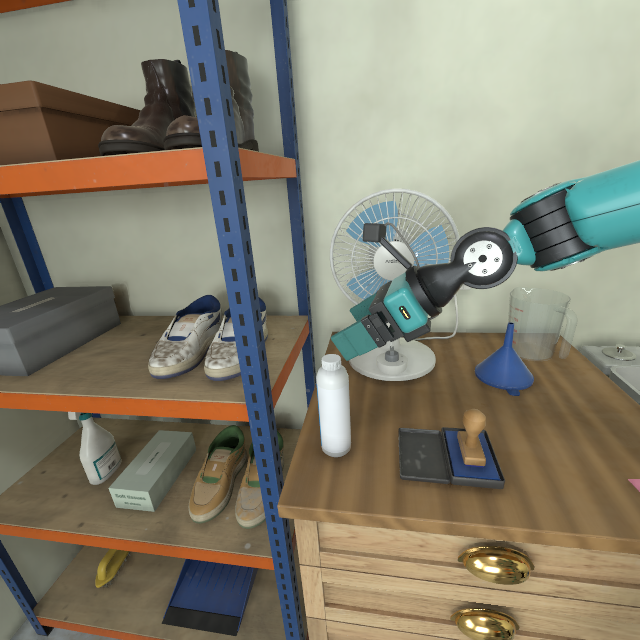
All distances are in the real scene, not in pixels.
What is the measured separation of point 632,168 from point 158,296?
112.1 cm

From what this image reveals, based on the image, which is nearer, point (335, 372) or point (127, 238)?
point (335, 372)

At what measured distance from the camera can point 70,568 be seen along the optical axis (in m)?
1.232

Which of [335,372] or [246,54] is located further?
[246,54]

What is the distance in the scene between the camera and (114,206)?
1.011m

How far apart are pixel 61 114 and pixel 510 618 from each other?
3.629ft

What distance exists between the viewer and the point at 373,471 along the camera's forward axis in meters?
0.539

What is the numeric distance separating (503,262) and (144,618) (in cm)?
141.6

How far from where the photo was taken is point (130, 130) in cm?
57.1

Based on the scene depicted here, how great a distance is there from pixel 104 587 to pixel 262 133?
59.54 inches

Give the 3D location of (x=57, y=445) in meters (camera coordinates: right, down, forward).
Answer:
(-0.977, 0.467, 1.293)

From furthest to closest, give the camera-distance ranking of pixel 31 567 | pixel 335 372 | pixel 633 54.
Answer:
1. pixel 31 567
2. pixel 633 54
3. pixel 335 372

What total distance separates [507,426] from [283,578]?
62.2 cm

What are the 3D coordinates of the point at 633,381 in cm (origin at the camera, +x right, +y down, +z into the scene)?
(75.6, 14.8, 83.8)

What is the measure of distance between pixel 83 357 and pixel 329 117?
844mm

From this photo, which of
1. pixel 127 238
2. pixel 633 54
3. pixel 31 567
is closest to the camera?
pixel 633 54

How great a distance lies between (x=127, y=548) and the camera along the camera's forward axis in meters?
0.874

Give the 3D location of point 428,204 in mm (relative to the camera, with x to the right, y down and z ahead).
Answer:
(273, -291, 874)

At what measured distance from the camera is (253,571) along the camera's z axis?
1.146 meters

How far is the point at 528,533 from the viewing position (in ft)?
1.436

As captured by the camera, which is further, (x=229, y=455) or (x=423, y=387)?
(x=229, y=455)

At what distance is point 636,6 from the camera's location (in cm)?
68.0

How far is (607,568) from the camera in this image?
1.599ft
